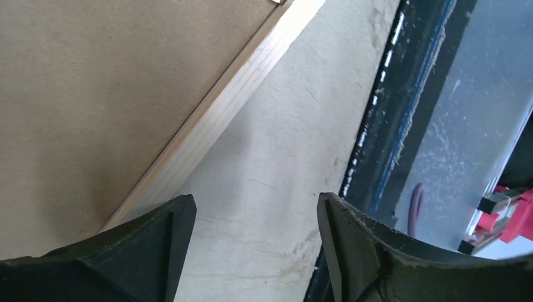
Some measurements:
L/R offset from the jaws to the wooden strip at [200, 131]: Left by 2.9 cm
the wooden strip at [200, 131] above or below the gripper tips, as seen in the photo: Above
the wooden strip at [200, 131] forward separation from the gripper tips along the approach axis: 2.4 cm
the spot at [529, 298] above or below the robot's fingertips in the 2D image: Below
